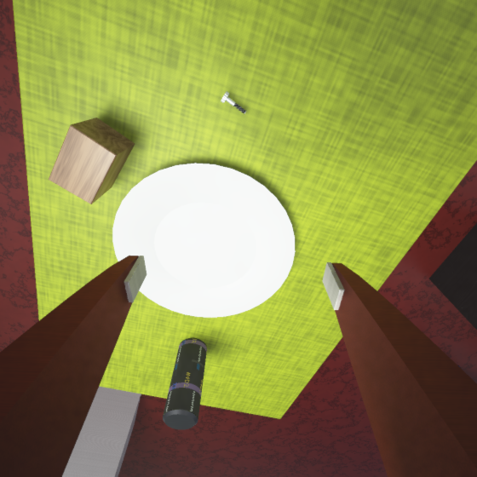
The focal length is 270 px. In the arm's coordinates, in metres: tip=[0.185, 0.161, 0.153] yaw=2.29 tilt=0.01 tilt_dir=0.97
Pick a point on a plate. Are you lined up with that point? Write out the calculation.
Plate: pixel (205, 239)
Where the gripper would land: (238, 162)
Gap right in the image ~ -0.044 m
Gap up in the image ~ -0.112 m
Image right, in the arm's axes = (cos(yaw), sin(yaw)) = (cos(2.29), sin(2.29)) = (-0.659, 0.752)
Image up, in the arm's axes = (-sin(yaw), cos(yaw)) = (-0.752, -0.659)
Move = gap right * image right + gap up * image up = -0.044 * (-0.659, 0.752) + (-0.112) * (-0.752, -0.659) = (0.113, 0.041) m
New position = tip + move = (0.185, 0.161) + (0.113, 0.041) = (0.298, 0.202) m
Distance to move = sqrt(0.113**2 + 0.041**2) = 0.120 m
Lined up (within 0.02 m)? 0.120 >= 0.02, so no
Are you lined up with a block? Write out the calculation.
Block: pixel (90, 159)
Where the gripper would land: (238, 162)
Gap right in the image ~ -0.154 m
Gap up in the image ~ 0.012 m
Image right, in the arm's axes = (cos(yaw), sin(yaw)) = (cos(2.29), sin(2.29)) = (-0.659, 0.752)
Image up, in the arm's axes = (-sin(yaw), cos(yaw)) = (-0.752, -0.659)
Move = gap right * image right + gap up * image up = -0.154 * (-0.659, 0.752) + 0.012 * (-0.752, -0.659) = (0.092, -0.124) m
New position = tip + move = (0.185, 0.161) + (0.092, -0.124) = (0.277, 0.037) m
Distance to move = sqrt(0.092**2 + (-0.124)**2) = 0.154 m
Lined up (within 0.02 m)? 0.154 >= 0.02, so no
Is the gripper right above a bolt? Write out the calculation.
Bolt: pixel (232, 102)
Where the gripper would land: (238, 162)
Gap right in the image ~ -0.009 m
Gap up in the image ~ 0.068 m
Image right, in the arm's axes = (cos(yaw), sin(yaw)) = (cos(2.29), sin(2.29)) = (-0.659, 0.752)
Image up, in the arm's axes = (-sin(yaw), cos(yaw)) = (-0.752, -0.659)
Move = gap right * image right + gap up * image up = -0.009 * (-0.659, 0.752) + 0.068 * (-0.752, -0.659) = (-0.045, -0.052) m
New position = tip + move = (0.185, 0.161) + (-0.045, -0.052) = (0.140, 0.109) m
Distance to move = sqrt((-0.045)**2 + (-0.052)**2) = 0.069 m
Lined up (within 0.02 m)? 0.069 >= 0.02, so no
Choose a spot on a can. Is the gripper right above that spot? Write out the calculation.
Can: pixel (186, 385)
Where the gripper would land: (238, 162)
Gap right in the image ~ -0.069 m
Gap up in the image ~ -0.326 m
Image right, in the arm's axes = (cos(yaw), sin(yaw)) = (cos(2.29), sin(2.29)) = (-0.659, 0.752)
Image up, in the arm's axes = (-sin(yaw), cos(yaw)) = (-0.752, -0.659)
Move = gap right * image right + gap up * image up = -0.069 * (-0.659, 0.752) + (-0.326) * (-0.752, -0.659) = (0.291, 0.163) m
New position = tip + move = (0.185, 0.161) + (0.291, 0.163) = (0.476, 0.324) m
Distance to move = sqrt(0.291**2 + 0.163**2) = 0.334 m
Lined up (within 0.02 m)? 0.334 >= 0.02, so no
